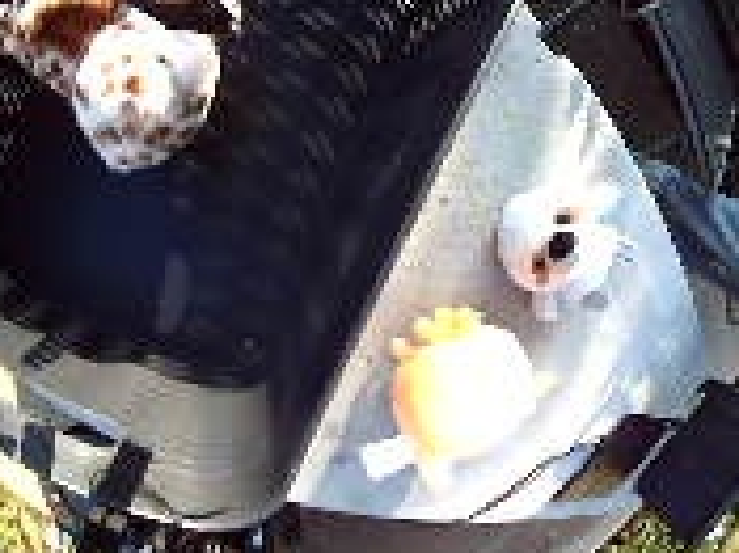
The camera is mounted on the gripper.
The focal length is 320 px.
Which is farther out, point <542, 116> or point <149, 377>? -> Point <542, 116>.
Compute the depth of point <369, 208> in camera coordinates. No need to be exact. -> Depth: 0.14 m.
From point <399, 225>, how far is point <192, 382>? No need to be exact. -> About 0.21 m, straight-line.
